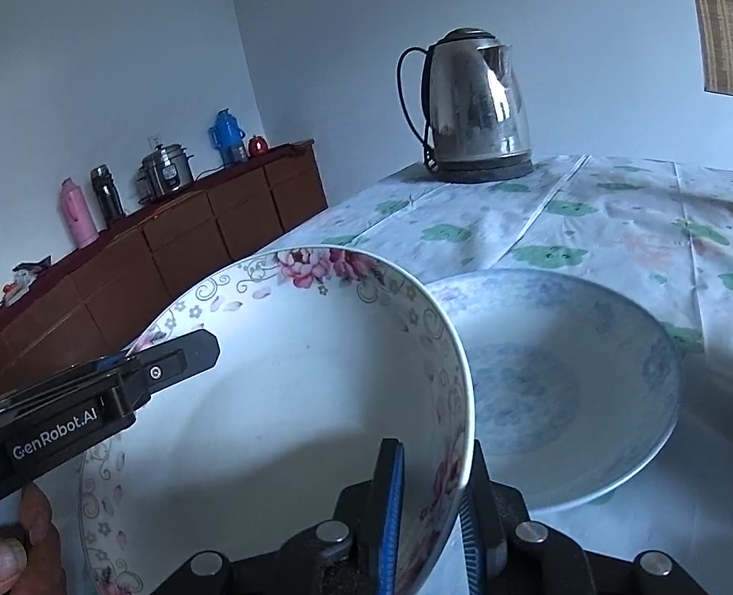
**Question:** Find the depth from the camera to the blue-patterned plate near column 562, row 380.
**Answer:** Maybe 19.6 centimeters.

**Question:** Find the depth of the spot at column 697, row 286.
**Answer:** Maybe 24.1 centimeters.

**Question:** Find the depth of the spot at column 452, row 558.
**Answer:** Maybe 13.4 centimeters.

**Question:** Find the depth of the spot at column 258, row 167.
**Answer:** Maybe 217.7 centimeters.

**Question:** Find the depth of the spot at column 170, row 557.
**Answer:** Maybe 12.5 centimeters.

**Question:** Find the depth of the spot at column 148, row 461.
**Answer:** Maybe 15.7 centimeters.

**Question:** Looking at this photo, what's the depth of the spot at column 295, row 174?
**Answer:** Its depth is about 240.3 centimeters.

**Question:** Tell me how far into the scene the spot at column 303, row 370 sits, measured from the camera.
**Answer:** Close to 17.4 centimeters.

